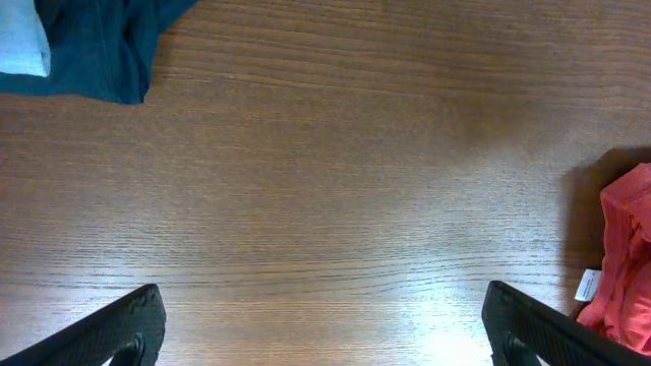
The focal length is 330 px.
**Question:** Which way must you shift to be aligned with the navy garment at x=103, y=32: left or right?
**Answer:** left

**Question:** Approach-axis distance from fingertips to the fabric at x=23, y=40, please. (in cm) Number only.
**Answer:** 8.6

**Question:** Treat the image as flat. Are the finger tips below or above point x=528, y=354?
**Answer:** above

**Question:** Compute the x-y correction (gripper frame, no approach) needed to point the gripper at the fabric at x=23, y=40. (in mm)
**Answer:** left 132, up 66

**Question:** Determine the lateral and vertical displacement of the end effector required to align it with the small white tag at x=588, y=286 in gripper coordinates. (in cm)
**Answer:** right 24.9, down 15.1

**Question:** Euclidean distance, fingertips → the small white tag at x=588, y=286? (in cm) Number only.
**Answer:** 33.5

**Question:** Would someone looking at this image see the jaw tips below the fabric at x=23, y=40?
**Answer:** yes

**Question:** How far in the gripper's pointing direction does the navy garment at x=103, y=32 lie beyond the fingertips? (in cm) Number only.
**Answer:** 11.8

